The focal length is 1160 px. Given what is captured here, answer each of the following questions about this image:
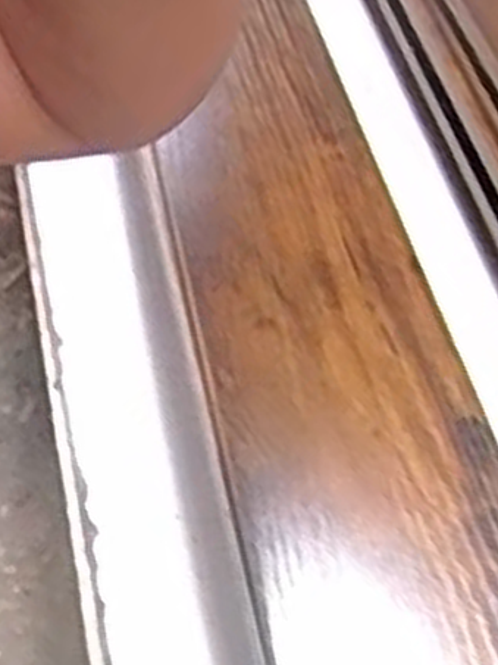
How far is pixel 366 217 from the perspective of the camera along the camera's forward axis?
0.525 meters

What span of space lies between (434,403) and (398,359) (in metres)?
0.027

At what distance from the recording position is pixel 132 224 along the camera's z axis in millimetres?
755

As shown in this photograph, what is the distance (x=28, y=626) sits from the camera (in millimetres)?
1560

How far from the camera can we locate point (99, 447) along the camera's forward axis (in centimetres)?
62.3

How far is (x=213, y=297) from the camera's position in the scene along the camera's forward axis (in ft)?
1.589

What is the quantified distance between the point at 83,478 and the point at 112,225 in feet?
0.684

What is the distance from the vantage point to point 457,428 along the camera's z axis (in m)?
0.426

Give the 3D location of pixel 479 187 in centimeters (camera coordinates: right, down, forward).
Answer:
(14.5, -9.0, 74.5)

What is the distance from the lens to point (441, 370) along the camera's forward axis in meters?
0.448

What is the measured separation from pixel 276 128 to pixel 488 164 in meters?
0.186

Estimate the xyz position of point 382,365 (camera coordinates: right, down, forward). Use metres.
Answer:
(0.052, 0.013, 0.451)

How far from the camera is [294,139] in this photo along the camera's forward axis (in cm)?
56.8

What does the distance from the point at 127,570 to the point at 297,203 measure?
190mm

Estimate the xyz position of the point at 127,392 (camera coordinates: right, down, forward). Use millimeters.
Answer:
(-66, 34, 653)

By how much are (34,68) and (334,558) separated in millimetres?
173

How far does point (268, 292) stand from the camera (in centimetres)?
48.6

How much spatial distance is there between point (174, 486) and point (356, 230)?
0.170 m
